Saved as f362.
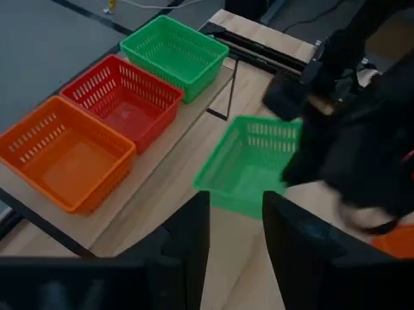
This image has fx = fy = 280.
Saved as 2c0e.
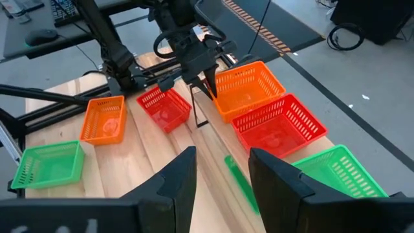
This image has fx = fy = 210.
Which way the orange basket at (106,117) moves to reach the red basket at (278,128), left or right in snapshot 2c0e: right.
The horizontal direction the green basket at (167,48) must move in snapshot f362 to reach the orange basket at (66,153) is left.
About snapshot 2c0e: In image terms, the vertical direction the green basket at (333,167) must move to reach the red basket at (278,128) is up.
